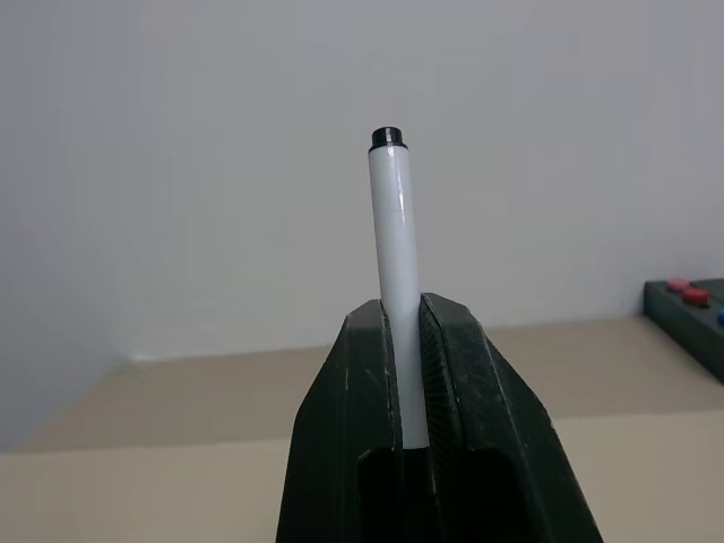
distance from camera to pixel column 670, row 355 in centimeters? 42.9 centimetres.
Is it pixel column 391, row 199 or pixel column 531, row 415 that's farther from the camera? Pixel column 391, row 199.
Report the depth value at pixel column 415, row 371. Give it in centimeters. 8.7 centimetres.
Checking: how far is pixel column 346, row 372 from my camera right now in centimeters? 6.8 centimetres.
